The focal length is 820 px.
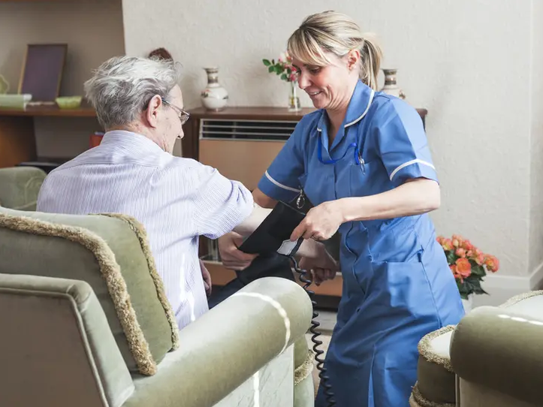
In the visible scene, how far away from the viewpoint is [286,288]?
6.51 ft

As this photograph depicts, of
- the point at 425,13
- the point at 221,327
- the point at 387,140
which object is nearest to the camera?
the point at 221,327

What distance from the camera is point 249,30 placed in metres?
4.01

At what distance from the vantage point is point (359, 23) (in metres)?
3.79

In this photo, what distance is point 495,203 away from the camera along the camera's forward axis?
3706mm

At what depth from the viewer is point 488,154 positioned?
3666mm

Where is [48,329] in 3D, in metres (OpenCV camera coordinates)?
(-0.40, 0.22, 1.47)

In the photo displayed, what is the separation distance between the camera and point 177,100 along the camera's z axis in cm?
212

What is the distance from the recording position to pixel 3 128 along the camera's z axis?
4803 millimetres

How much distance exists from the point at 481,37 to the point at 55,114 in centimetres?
230

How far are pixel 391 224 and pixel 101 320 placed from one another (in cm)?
95

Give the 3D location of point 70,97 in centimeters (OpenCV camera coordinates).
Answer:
(-112, -59, 458)

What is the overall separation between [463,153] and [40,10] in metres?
2.74

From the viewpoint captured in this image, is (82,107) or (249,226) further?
(82,107)

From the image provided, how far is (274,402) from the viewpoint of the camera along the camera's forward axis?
6.72ft

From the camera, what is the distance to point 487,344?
5.19 feet

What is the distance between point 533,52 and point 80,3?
2671mm

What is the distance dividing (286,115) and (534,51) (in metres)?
1.11

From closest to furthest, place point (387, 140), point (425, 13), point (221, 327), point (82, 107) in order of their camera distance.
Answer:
point (221, 327) < point (387, 140) < point (425, 13) < point (82, 107)

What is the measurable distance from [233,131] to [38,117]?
1.76m

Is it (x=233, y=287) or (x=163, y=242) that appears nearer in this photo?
(x=163, y=242)

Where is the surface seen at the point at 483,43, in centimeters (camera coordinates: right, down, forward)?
(92, -70, 357)

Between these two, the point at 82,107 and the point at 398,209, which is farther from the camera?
the point at 82,107
